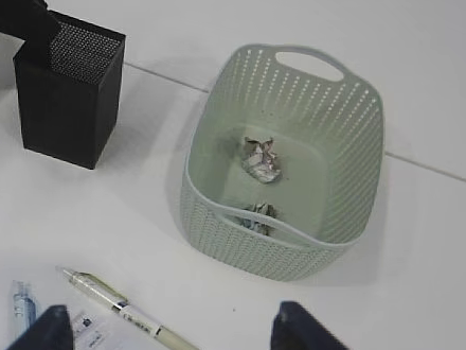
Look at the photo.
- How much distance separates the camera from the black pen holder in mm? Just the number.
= 415
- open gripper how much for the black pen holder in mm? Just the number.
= 101
